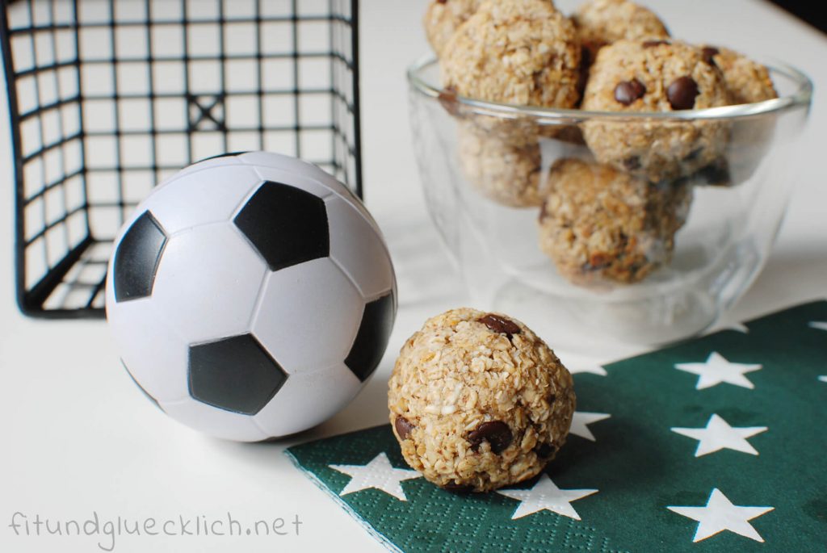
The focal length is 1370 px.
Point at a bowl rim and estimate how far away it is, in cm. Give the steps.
Position in the image: (579, 113)
Endpoints: (410, 83), (811, 100)
Size in the image = √((811 - 410)² + (100 - 83)²) = 401 px
Physical size ≈ 10.4 cm
Distance from the camera = focal length × physical size / size in the image = 1370 × 10.4 / 401 = 35.5 cm
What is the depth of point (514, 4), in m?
0.359
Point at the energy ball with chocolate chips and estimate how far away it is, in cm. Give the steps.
Position in the image: (479, 401)
Endpoints: (401, 351), (556, 450)
Size in the image = √((556 - 401)² + (450 - 351)²) = 184 px
Physical size ≈ 4.1 cm
Distance from the camera = focal length × physical size / size in the image = 1370 × 4.1 / 184 = 30.5 cm
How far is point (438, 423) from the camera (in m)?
0.300
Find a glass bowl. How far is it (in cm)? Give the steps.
Position in the image: (610, 209)
Endpoints: (427, 199), (785, 209)
Size in the image = √((785 - 427)² + (209 - 199)²) = 358 px
Physical size ≈ 9.7 cm
Distance from the camera = focal length × physical size / size in the image = 1370 × 9.7 / 358 = 37.1 cm
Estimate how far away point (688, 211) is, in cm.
36.6
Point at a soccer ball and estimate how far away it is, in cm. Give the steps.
Position in the image: (249, 296)
Endpoints: (115, 341), (386, 251)
Size in the image = √((386 - 115)² + (341 - 251)²) = 286 px
Physical size ≈ 6.5 cm
Distance from the camera = focal length × physical size / size in the image = 1370 × 6.5 / 286 = 31.1 cm
